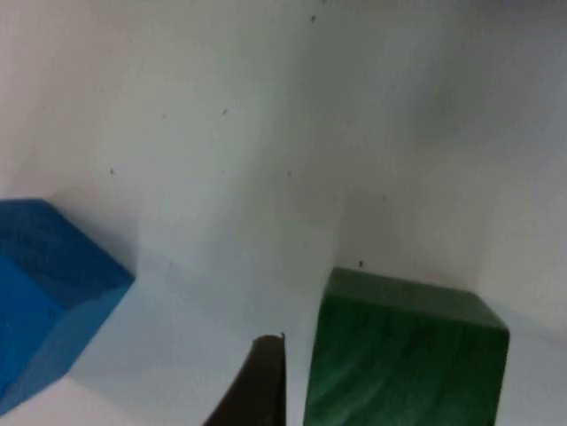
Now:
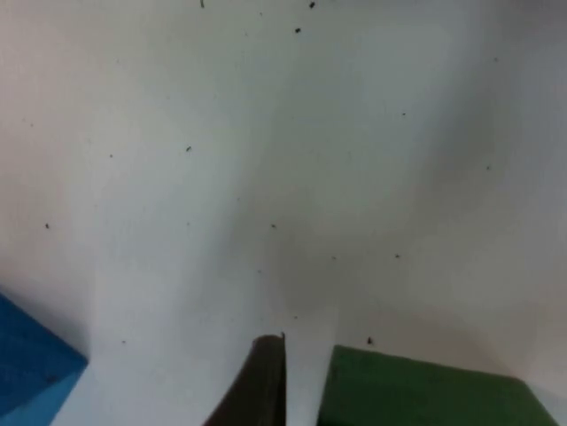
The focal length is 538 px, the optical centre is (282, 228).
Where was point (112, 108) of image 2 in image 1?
[162, 76]
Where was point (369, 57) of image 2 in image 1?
[368, 41]
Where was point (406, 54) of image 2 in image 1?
[396, 40]
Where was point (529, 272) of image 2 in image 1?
[484, 211]
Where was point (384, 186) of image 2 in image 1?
[376, 143]
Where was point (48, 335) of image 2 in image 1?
[105, 256]
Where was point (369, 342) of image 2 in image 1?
[361, 264]
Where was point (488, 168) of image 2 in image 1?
[456, 130]
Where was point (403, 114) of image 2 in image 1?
[392, 87]
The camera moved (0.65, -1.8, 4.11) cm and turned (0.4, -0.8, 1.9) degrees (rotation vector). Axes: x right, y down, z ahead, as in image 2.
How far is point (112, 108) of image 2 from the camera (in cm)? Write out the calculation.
Same point in image 1: (162, 76)
Lens distortion: small
Without the rotation = (162, 76) rotated by (-0.4, 0.8, -1.9) degrees = (165, 84)
Shift in x = 165 - 112 = 53 px
Pixels from centre = 165 - 282 = -117 px
Depth = (focal length * move right - pixels from centre * move ahead) / shift = (538 * 0.65 - (-117) * 4.11) / 53 = (349.7 - (-480.87)) / 53 = 830.57 / 53 = 15.7 cm
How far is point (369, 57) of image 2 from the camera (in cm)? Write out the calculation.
Same point in image 1: (368, 41)
Lens distortion: small
Without the rotation = (368, 41) rotated by (-0.4, 0.8, -1.9) degrees = (369, 42)
Shift in y = 42 - 57 = -15 px
Pixels from centre = 42 - 228 = -186 px
Depth = (focal length * move down - pixels from centre * move ahead) / shift = (538 * (-1.8) - (-186) * 4.11) / (-15) = (-968.4 - (-764.46)) / (-15) = -203.94 / (-15) = 13.6 cm
